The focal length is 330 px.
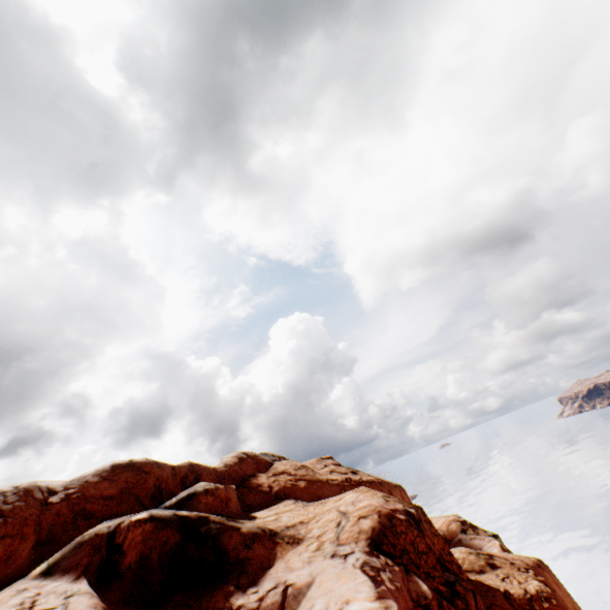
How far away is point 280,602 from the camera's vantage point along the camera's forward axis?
14107 millimetres

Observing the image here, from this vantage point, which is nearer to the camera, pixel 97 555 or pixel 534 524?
pixel 97 555

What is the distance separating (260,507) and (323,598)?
45.7 feet

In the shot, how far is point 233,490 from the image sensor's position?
24.8 m

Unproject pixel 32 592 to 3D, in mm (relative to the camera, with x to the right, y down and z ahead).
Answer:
(-11458, 12285, 13365)

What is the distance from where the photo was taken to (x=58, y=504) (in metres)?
19.3

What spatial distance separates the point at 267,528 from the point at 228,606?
216 inches

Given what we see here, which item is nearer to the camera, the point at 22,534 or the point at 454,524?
the point at 22,534

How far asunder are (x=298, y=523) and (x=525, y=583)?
50.1 ft

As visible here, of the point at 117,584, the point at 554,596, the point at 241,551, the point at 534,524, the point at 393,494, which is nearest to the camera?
the point at 117,584

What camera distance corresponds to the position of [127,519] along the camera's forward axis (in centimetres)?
1601

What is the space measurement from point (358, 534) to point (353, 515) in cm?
183

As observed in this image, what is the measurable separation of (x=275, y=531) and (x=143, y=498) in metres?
9.47

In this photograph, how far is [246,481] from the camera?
1162 inches

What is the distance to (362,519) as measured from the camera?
18.7m

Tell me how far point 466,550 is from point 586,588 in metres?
39.3

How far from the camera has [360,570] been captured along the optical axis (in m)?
14.6

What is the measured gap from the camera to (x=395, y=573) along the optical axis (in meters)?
14.8

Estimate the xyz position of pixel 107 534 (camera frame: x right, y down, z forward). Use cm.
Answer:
(-980, 1160, 1593)

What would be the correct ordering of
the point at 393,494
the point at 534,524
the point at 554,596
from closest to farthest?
1. the point at 554,596
2. the point at 393,494
3. the point at 534,524

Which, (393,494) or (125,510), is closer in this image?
(125,510)

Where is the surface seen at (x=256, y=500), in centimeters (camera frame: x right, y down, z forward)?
(-414, 1686, 2739)

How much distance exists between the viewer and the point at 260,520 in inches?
849
